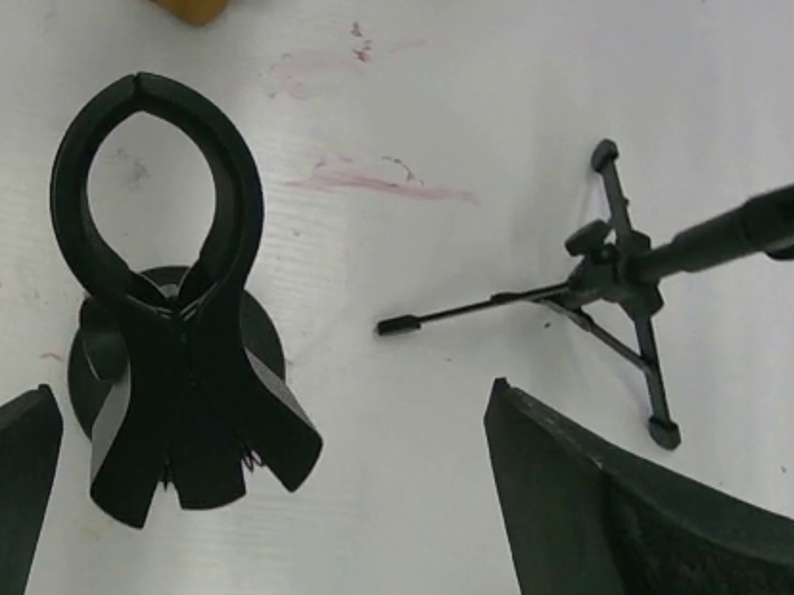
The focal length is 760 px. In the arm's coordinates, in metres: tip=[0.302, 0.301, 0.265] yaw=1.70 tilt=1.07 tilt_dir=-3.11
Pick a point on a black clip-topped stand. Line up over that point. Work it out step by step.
Black clip-topped stand: at (175, 352)
Where the gripper would land: (257, 414)
Error right in the image ≈ -0.018 m
Error up in the image ≈ 0.013 m
Image right, in the arm's axes = (cos(yaw), sin(yaw)) = (cos(1.70), sin(1.70)) = (-0.129, 0.992)
Image up, in the arm's axes = (-sin(yaw), cos(yaw)) = (-0.992, -0.129)
Move = error right × image right + error up × image up = -0.018 × (-0.129, 0.992) + 0.013 × (-0.992, -0.129) = (-0.011, -0.020) m
Target = tip + move = (0.302, 0.301) + (-0.011, -0.020) = (0.291, 0.281) m
Length of the move = √((-0.011)² + (-0.020)²) = 0.023 m
Lined up already (within 0.02 m)? 0.023 ≥ 0.02, so no
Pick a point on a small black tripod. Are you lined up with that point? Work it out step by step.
Small black tripod: at (781, 223)
Where the gripper would land: (257, 414)
Error right in the image ≈ 0.184 m
Error up in the image ≈ 0.068 m
Image right, in the arm's axes = (cos(yaw), sin(yaw)) = (cos(1.70), sin(1.70)) = (-0.129, 0.992)
Image up, in the arm's axes = (-sin(yaw), cos(yaw)) = (-0.992, -0.129)
Move = error right × image right + error up × image up = 0.184 × (-0.129, 0.992) + 0.068 × (-0.992, -0.129) = (-0.091, 0.174) m
Target = tip + move = (0.302, 0.301) + (-0.091, 0.174) = (0.211, 0.475) m
Length of the move = √((-0.091)² + 0.174²) = 0.196 m
Lined up (within 0.02 m)? 0.196 ≥ 0.02, so no
